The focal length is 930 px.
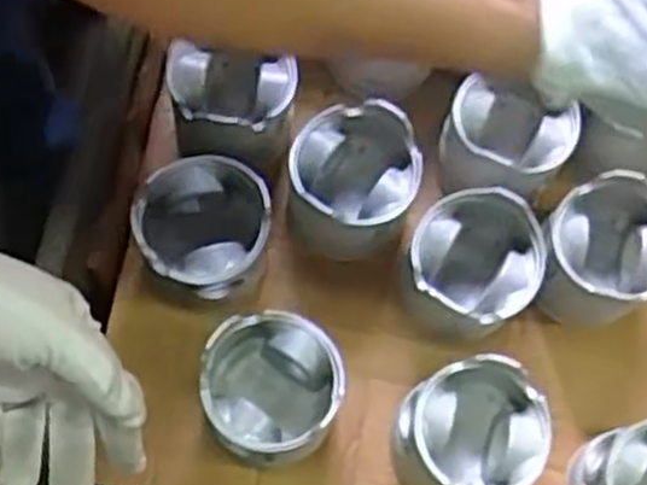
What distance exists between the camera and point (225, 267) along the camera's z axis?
62.9 centimetres

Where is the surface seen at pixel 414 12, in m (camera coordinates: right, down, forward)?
(0.038, -0.095, 0.386)

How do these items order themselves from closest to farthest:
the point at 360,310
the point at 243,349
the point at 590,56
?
the point at 590,56 → the point at 243,349 → the point at 360,310

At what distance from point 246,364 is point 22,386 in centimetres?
21.9

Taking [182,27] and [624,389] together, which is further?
[624,389]

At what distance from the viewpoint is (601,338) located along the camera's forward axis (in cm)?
71.2

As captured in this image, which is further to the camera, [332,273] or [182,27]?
[332,273]

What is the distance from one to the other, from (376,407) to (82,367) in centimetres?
31.3

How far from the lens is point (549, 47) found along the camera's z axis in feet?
1.249

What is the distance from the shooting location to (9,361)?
0.403 meters

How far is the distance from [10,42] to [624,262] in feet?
1.752

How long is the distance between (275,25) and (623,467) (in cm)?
38.9

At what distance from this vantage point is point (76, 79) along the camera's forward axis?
1012mm

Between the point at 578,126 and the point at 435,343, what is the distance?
191 mm

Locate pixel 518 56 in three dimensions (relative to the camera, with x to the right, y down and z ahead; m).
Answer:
(0.085, -0.081, 0.407)

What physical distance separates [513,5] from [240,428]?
320 mm

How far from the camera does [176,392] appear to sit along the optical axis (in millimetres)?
669

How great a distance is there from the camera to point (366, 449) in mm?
666

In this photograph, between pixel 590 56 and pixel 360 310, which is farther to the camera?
pixel 360 310

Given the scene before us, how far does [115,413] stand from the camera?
1.415 ft

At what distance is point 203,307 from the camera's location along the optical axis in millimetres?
698

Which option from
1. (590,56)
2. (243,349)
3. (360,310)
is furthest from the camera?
(360,310)

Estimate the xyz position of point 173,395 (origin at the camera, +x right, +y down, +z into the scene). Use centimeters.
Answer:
(-10.9, 11.0, 66.9)
